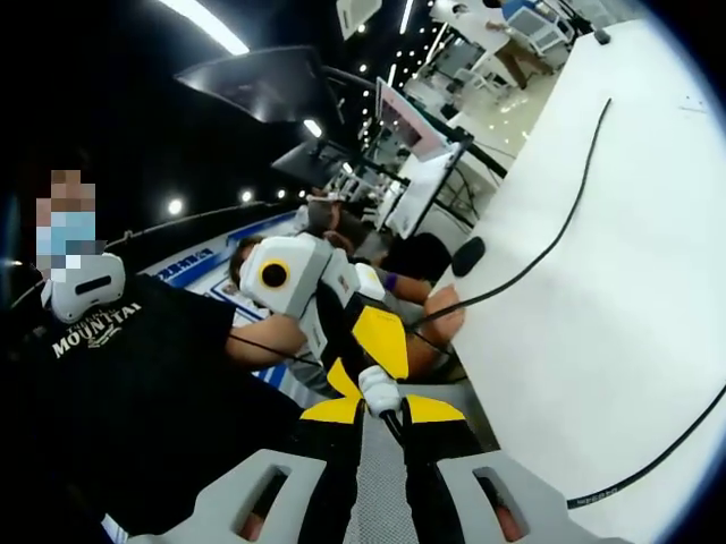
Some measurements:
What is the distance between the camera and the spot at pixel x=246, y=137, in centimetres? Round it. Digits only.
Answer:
200
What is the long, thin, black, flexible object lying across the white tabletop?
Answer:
It is a black cable.
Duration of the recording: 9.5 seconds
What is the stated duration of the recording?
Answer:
9.5 seconds
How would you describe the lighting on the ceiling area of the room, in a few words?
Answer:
Dark with scattered bright lights.
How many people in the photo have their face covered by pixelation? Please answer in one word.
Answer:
One
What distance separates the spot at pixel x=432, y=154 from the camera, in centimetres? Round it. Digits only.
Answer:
62
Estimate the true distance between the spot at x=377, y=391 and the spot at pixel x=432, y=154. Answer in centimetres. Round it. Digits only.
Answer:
68
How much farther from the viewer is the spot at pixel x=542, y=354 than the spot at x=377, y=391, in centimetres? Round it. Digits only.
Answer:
12
